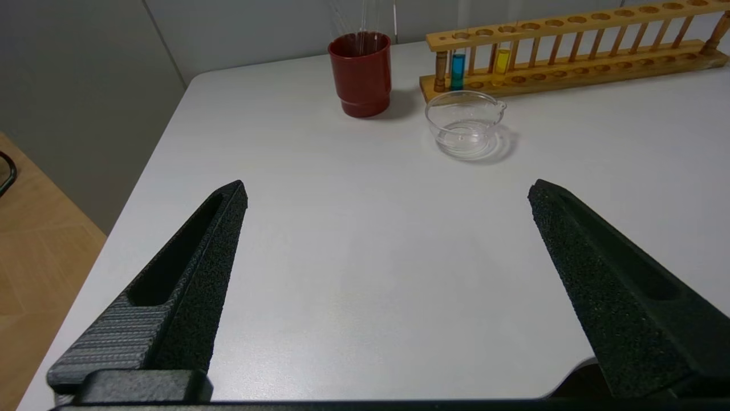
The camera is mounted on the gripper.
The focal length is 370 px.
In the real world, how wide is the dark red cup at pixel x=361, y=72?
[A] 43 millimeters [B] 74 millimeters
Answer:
B
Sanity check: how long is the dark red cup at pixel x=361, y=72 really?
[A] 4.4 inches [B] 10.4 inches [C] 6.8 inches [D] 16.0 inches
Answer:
A
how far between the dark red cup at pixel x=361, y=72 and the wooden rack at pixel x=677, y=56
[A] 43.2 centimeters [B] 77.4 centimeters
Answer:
A
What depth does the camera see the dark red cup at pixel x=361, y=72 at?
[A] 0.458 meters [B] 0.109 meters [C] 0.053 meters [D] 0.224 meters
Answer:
A
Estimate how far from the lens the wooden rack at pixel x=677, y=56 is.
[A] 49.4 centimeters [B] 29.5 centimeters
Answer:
A
